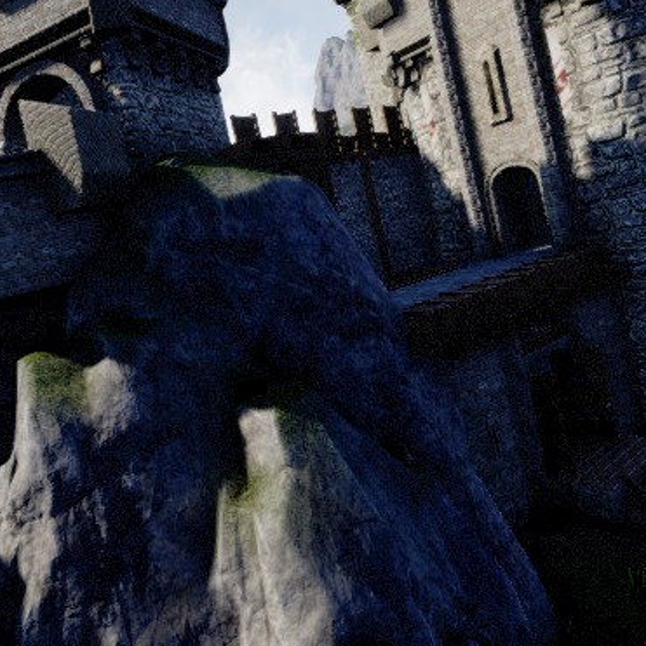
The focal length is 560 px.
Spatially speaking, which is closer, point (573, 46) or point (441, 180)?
point (573, 46)

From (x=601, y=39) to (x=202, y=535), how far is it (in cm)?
1752

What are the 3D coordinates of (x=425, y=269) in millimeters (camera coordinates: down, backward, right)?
(-2101, -21121, 3630)

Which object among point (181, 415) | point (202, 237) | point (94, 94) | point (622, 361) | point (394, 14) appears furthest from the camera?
point (394, 14)

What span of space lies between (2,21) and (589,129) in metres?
17.0

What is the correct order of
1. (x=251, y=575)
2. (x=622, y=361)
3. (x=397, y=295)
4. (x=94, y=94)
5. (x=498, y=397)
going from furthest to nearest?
(x=622, y=361) → (x=397, y=295) → (x=498, y=397) → (x=94, y=94) → (x=251, y=575)

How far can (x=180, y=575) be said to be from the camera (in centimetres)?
810

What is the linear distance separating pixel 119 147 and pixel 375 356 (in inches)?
257

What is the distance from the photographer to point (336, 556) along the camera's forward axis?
8.17m

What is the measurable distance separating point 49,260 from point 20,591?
17.5 ft

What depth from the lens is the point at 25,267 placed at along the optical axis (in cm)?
954

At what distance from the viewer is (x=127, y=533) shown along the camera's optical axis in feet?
26.4

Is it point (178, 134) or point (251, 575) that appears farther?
point (178, 134)

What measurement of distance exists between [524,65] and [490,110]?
1987 mm

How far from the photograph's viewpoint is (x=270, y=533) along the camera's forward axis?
8.13 meters

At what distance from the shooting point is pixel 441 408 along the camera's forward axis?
12440 millimetres

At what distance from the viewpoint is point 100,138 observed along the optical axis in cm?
968

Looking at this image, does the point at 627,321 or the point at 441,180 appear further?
the point at 441,180

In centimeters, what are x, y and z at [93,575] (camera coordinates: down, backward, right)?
(349, -788, -325)

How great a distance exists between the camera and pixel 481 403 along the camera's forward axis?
1444cm

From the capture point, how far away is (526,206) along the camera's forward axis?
2225 centimetres

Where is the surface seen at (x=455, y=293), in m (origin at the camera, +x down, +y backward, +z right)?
(-0.85, -14.76, 3.24)

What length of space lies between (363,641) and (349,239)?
7.78 metres
